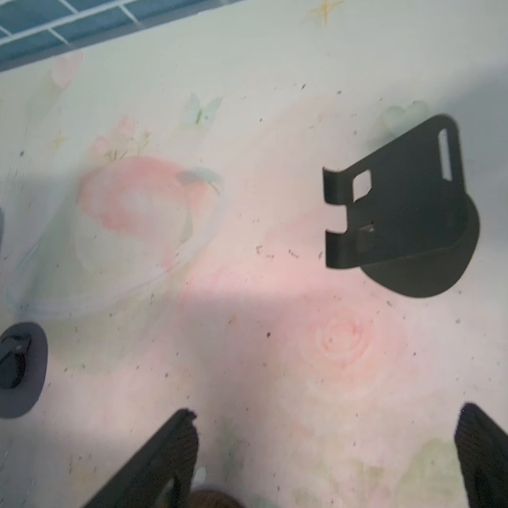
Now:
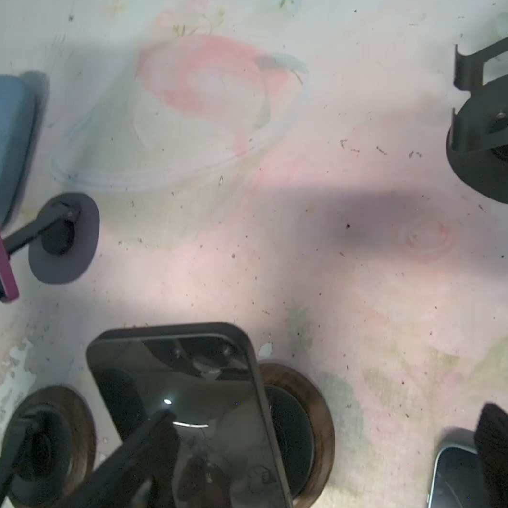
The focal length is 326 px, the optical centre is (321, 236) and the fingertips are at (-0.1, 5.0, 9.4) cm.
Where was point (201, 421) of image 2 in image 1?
out of view
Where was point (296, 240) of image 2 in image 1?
[222, 353]
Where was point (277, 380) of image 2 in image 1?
out of view
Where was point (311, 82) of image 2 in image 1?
[226, 192]
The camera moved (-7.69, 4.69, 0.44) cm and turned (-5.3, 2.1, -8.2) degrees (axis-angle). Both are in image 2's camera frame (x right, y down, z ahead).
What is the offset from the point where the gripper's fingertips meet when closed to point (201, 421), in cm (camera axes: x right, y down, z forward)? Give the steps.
In image 1: out of view, so can't triangulate
Depth ≈ 13.6 cm
Right of the camera ≈ -5.0 cm
Down from the camera ≈ 7.2 cm
Offset = (right, down, depth) - fingertips = (-5.0, 7.2, 13.6) - (-0.1, 5.0, 9.4) = (-4.9, 2.2, 4.2) cm
Would the fingertips close on that exact spot? no
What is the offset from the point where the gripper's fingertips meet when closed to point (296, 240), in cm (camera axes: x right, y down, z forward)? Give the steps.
In image 1: (222, 353)
Lens distortion: small
Corrected for the turn = (222, 353) rotated by (5.3, -2.1, 8.2) degrees = (198, 306)
Parallax in x = 198 - 296 = -98 px
Pixels from centre = 198 - 321 = -123 px
Depth = (focal length × move right - pixels from centre × move ahead) / parallax = (326 × (-7.69) - (-123) × 0.44) / (-98) = (-2506.94 - (-54.12)) / (-98) = -2452.82 / (-98) = 25.0 cm
Right of the camera = (x - centre x) × depth / focal length = (296 - 321) × 25.0 / 326 = -1.9 cm
Down from the camera = (y - centre y) × depth / focal length = (240 - 236) × 25.0 / 326 = 0.3 cm
Offset = (right, down, depth) - fingertips = (-1.9, 0.3, 25.0) - (-0.1, 5.0, 9.4) = (-1.8, -4.7, 15.6) cm
Would the fingertips close on that exact spot? no
